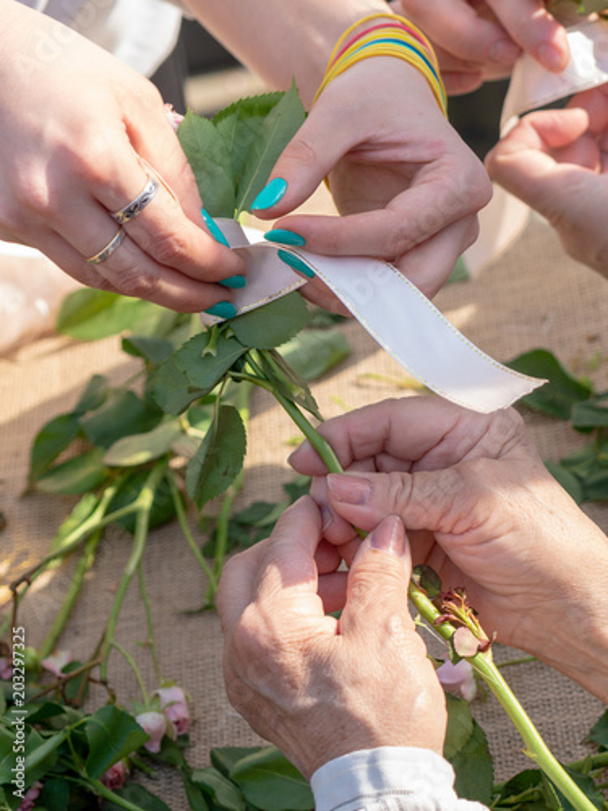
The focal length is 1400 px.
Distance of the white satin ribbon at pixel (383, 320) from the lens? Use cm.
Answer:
58.5 cm
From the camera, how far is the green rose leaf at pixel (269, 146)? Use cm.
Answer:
61.1 cm
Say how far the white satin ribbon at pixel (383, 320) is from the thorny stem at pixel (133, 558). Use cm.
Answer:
22.4 cm
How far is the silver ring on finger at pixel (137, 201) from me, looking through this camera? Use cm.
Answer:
57.0 cm
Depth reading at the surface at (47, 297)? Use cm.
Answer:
100.3 cm
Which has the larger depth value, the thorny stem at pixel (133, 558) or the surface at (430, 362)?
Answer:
the thorny stem at pixel (133, 558)
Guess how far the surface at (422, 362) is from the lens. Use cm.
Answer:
58.2 cm
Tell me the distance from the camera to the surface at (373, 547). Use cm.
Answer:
54.8 cm
